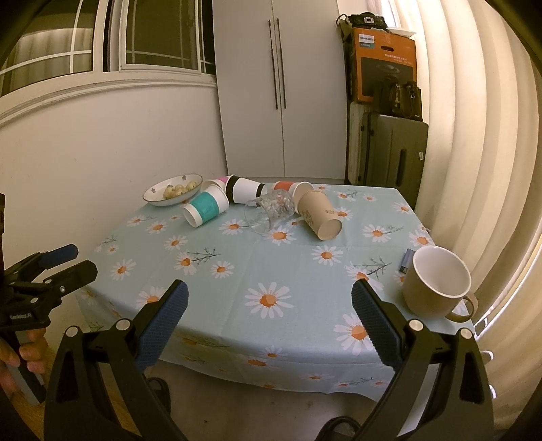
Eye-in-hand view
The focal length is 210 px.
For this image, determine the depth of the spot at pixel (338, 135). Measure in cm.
144.3 centimeters or so.

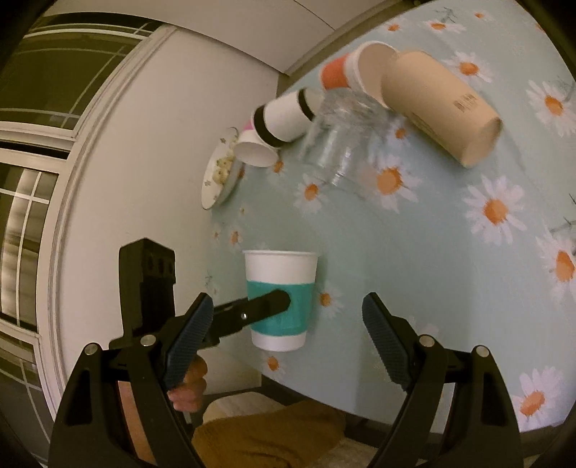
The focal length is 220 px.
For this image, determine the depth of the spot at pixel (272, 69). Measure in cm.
123.3 centimeters or so.

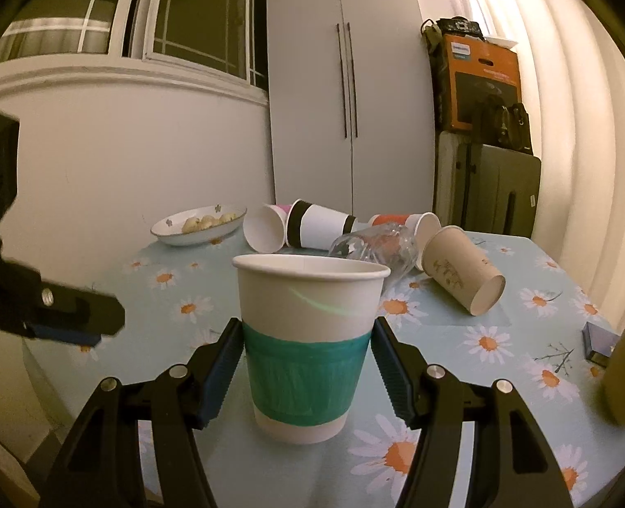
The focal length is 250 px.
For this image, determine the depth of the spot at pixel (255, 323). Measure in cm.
9.6 centimeters or so.

